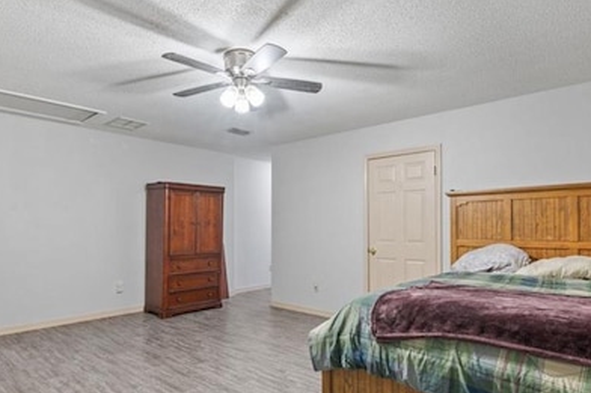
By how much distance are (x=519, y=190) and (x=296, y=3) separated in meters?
2.84

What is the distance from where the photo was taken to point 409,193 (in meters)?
4.61

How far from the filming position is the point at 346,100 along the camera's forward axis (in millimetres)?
3949

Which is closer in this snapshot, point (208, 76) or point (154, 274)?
point (208, 76)

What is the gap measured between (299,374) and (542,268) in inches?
84.6

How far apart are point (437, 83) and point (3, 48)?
11.1 feet

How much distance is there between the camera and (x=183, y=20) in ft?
7.82

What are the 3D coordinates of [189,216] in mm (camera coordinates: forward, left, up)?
(5430, 1519, -293)

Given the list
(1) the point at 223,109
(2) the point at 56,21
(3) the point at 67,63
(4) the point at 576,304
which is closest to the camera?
(4) the point at 576,304

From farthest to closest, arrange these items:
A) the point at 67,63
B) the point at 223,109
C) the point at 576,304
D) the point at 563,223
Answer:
the point at 223,109
the point at 563,223
the point at 67,63
the point at 576,304

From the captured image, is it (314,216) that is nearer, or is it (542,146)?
(542,146)

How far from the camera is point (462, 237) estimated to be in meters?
4.13

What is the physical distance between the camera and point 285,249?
583 centimetres

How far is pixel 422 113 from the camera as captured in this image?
177 inches

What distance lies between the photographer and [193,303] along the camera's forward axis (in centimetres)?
535

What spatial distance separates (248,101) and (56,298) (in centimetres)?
362

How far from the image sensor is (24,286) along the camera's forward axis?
429 centimetres

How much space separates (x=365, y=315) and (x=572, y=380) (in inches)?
37.8

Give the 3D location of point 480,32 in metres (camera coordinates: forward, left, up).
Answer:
(2.64, -1.18, 1.05)

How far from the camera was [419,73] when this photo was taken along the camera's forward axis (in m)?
3.28

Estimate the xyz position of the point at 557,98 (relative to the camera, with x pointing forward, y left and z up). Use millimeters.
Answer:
(3727, -2380, 880)

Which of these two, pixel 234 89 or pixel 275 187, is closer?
pixel 234 89

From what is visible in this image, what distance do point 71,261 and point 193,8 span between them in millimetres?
3811
